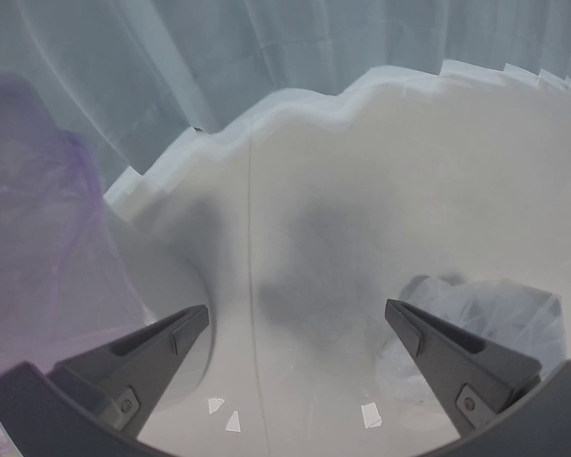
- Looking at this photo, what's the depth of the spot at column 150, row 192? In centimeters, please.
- 31.8 cm.
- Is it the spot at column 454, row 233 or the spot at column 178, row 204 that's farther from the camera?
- The spot at column 178, row 204.
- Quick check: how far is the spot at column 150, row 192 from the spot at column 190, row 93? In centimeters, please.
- 18.7 cm.
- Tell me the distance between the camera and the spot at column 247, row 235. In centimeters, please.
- 22.7 cm.
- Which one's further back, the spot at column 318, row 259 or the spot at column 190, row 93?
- The spot at column 190, row 93.
